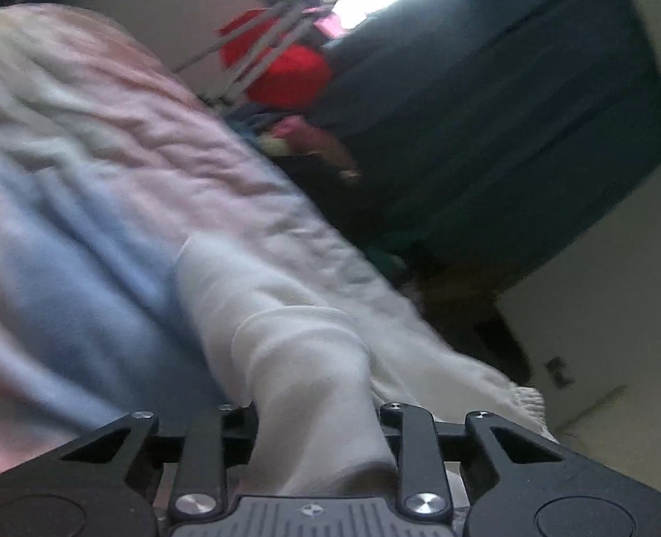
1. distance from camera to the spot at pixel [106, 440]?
It's 7.6 cm away.
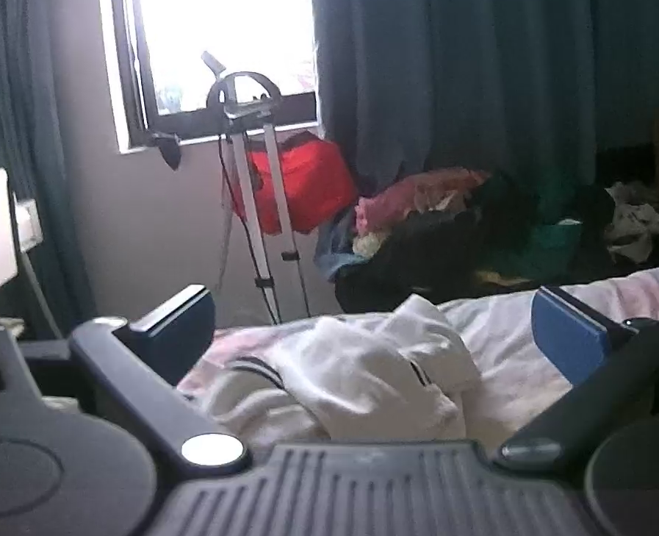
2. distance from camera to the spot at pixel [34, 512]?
It's 4.8 cm away.
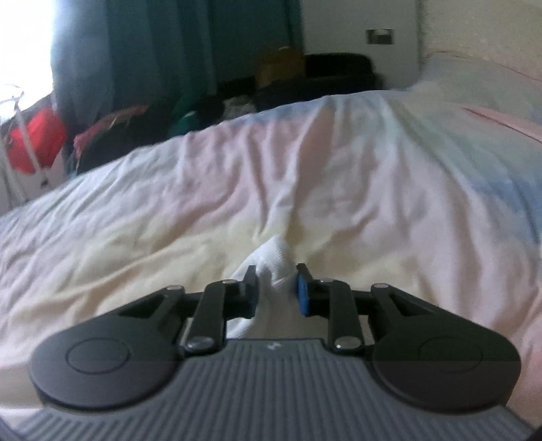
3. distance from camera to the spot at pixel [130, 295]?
It's 17.2 cm away.
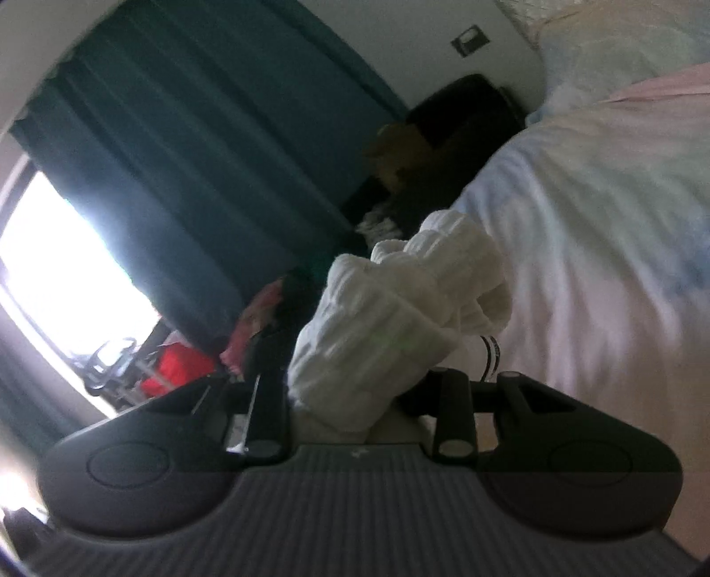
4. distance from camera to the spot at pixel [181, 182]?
It's 125.7 cm away.
